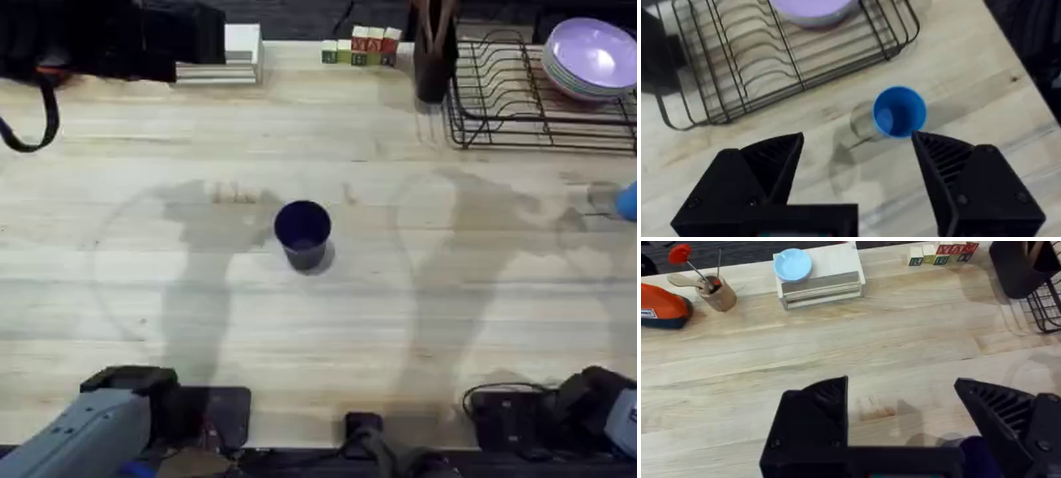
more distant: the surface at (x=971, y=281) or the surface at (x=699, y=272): The surface at (x=971, y=281)
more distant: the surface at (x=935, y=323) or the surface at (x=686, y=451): The surface at (x=935, y=323)
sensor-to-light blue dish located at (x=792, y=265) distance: 0.500 meters
